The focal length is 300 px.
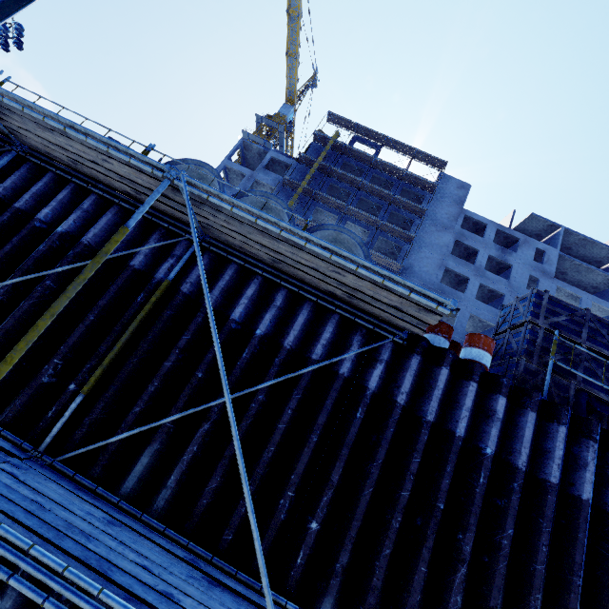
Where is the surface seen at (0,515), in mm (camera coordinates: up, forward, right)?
(-1939, 2801, -2796)

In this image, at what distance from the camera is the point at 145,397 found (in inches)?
178

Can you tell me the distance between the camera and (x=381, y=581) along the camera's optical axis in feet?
13.0

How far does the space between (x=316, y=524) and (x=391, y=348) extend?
2773 mm

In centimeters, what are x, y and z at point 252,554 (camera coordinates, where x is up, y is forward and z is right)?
(-328, 400, -68)

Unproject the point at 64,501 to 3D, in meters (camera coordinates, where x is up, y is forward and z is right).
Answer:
(-2.24, 3.46, -2.73)

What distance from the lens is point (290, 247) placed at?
4.38m

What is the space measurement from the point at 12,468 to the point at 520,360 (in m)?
8.11

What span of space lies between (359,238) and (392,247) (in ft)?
103

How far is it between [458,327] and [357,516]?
30.8 meters

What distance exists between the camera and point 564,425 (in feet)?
15.9

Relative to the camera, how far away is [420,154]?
123 feet

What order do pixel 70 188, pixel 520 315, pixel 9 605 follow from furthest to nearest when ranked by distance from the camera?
pixel 520 315 → pixel 70 188 → pixel 9 605

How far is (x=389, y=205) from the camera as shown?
33750mm

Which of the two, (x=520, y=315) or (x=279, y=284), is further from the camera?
(x=520, y=315)

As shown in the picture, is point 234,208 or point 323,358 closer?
point 234,208

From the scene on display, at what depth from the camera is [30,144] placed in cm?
554

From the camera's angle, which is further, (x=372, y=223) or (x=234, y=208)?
(x=372, y=223)

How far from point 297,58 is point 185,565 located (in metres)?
62.2

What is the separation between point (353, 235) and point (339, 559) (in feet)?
17.9

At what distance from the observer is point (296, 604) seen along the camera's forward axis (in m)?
3.92

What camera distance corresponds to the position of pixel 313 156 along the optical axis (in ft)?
124

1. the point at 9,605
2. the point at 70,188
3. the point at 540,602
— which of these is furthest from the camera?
the point at 70,188
